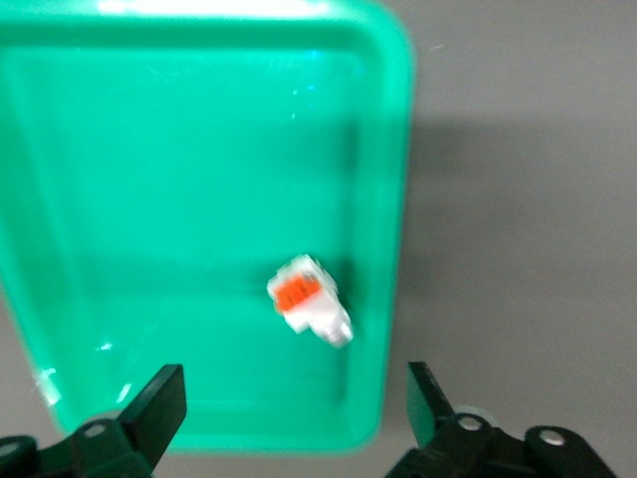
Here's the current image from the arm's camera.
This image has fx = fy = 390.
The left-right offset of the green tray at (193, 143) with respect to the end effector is 3 inches to the left.
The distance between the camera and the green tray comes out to 10 inches.
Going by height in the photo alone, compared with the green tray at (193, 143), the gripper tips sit lower.
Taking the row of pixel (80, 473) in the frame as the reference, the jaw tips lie above it.
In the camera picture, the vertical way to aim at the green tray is up.
